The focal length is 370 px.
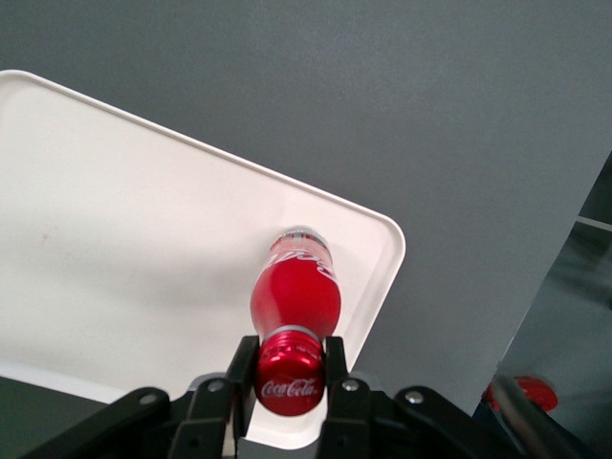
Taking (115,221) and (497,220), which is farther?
(497,220)

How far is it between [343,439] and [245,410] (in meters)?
0.054

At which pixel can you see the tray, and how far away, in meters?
(125, 249), 0.323 meters

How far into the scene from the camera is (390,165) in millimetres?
338

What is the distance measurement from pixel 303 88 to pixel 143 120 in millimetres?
135

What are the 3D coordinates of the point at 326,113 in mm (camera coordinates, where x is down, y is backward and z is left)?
(-102, -321, -14)

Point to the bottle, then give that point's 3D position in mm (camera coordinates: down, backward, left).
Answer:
(295, 298), at (33, -175, 7)

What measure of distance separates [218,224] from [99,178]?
10.5cm

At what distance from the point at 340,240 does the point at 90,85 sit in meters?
0.247

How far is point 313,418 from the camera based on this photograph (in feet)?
1.256

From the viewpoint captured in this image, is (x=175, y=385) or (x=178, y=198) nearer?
(x=178, y=198)

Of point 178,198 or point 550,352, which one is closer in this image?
point 178,198

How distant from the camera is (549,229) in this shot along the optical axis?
1.223 feet

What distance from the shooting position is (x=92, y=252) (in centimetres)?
32.0

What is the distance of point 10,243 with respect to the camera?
0.310m

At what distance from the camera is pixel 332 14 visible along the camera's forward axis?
0.305 m

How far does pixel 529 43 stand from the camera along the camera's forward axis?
0.330 meters

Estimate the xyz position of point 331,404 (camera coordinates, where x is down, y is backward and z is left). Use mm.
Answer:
(47, -99, -6)

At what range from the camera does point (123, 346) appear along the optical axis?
1.120 ft
